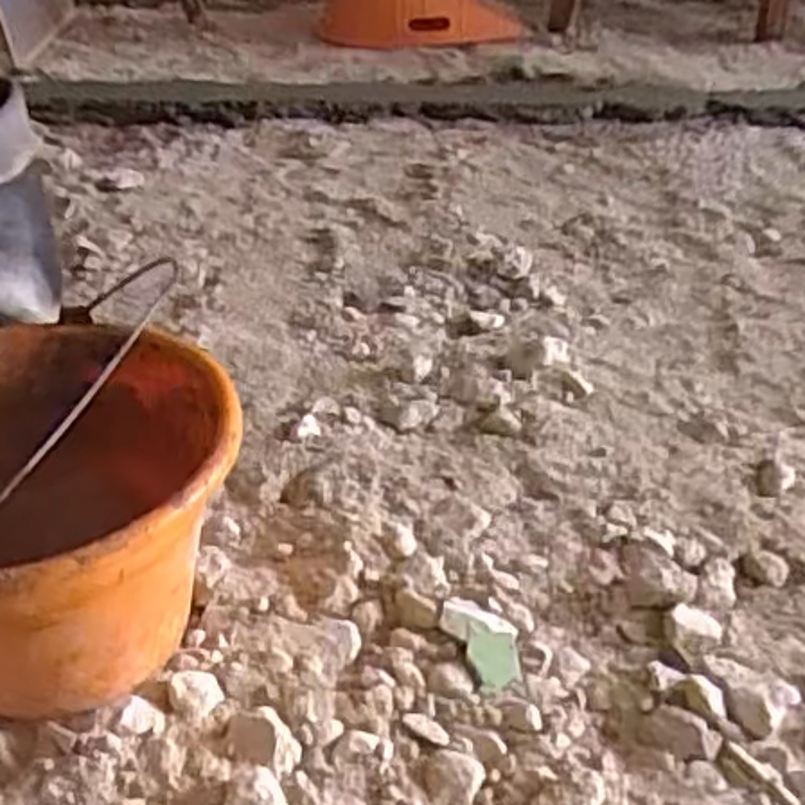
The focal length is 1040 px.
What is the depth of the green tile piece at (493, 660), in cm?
67.6
